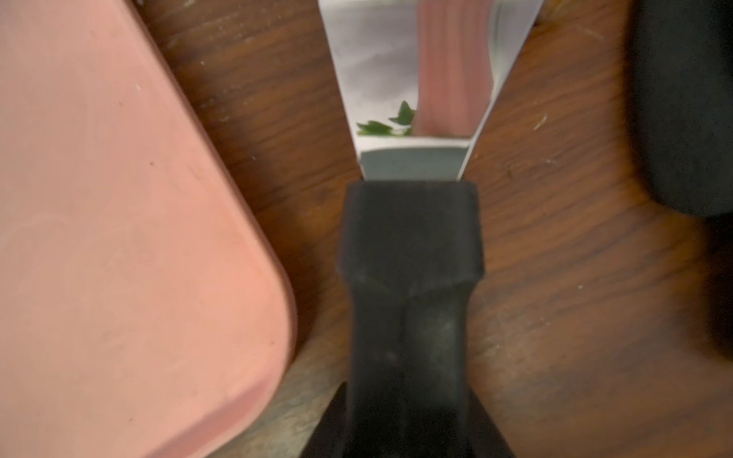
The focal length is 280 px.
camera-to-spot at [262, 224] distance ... 10.5 cm
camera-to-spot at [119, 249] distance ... 11.1 cm
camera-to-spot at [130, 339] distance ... 10.9 cm
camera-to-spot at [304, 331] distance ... 10.1 cm
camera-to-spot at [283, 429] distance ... 10.0 cm
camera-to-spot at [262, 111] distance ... 10.8 cm
